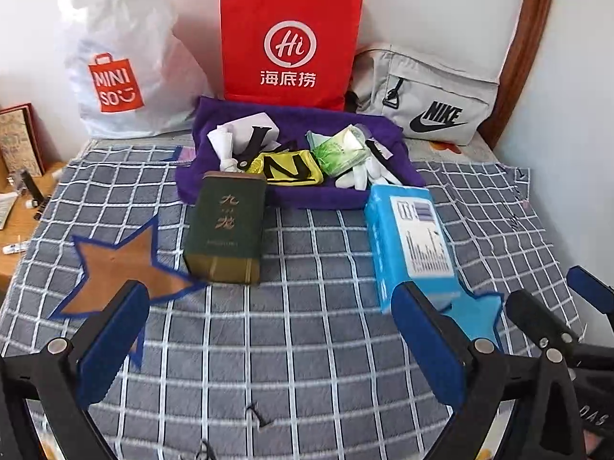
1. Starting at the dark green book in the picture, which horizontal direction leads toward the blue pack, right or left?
right
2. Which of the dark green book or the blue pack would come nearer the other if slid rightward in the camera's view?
the dark green book
